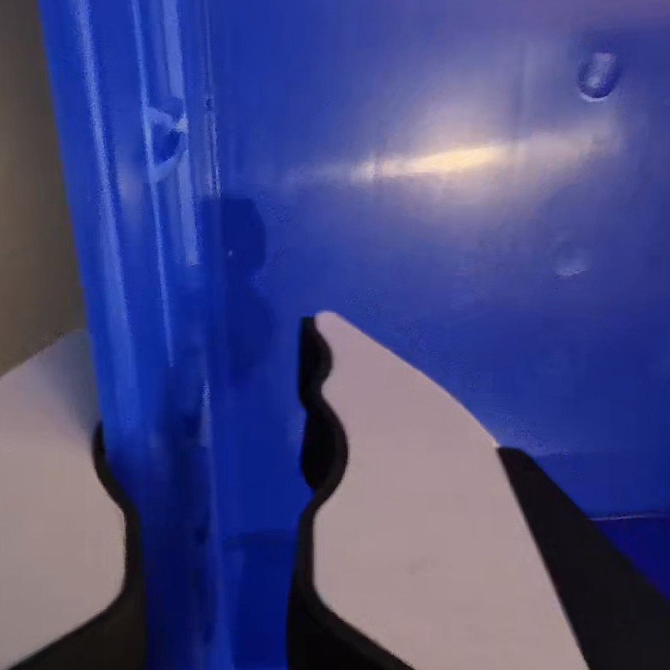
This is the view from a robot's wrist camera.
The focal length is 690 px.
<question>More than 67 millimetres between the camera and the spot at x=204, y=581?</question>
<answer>yes</answer>
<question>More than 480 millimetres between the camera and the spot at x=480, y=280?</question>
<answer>no</answer>
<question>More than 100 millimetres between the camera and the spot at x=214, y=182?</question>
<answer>yes</answer>
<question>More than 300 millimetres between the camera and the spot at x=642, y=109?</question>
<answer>no</answer>
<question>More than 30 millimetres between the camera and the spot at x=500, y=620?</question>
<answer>yes</answer>
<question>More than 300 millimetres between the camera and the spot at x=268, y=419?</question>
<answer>no</answer>
